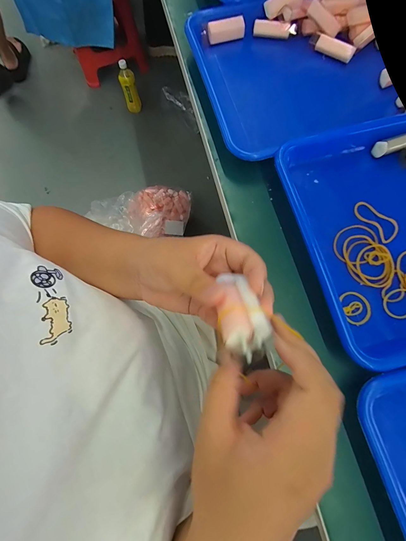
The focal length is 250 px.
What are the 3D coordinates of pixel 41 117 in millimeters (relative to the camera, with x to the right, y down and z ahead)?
(-903, -859, 1417)

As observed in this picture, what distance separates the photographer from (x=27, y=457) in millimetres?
158

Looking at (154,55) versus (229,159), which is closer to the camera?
(229,159)

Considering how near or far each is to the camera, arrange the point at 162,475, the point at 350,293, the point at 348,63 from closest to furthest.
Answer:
1. the point at 162,475
2. the point at 350,293
3. the point at 348,63

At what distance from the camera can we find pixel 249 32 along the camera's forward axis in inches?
13.95

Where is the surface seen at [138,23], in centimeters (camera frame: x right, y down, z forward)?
(-32.1, -123.6, 126.8)

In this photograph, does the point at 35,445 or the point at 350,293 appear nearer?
the point at 35,445

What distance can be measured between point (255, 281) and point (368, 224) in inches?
6.56

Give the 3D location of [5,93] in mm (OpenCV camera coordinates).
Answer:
(-1024, -918, 1313)

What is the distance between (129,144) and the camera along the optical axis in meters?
1.47

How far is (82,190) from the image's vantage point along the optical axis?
5.521ft

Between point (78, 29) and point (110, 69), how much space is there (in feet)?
0.62

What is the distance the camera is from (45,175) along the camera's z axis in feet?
5.29

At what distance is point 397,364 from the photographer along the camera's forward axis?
22.1 cm

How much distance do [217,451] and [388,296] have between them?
0.22 metres

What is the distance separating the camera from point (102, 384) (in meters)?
0.21

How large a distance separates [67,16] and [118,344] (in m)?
1.48

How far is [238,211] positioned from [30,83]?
5.513ft

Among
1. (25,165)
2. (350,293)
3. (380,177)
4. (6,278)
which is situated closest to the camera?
(6,278)

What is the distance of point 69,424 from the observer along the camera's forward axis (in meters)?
0.18

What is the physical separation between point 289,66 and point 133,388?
0.46 meters

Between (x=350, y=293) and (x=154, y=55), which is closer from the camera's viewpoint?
(x=350, y=293)

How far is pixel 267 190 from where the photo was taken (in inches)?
11.80
